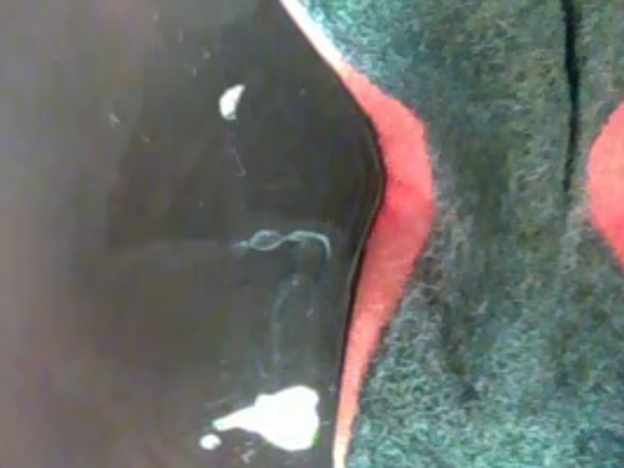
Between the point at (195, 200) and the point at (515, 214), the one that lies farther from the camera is the point at (195, 200).
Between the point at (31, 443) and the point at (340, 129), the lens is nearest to the point at (340, 129).
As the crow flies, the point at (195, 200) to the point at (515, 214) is five centimetres.
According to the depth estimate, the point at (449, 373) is ten centimetres from the camera.
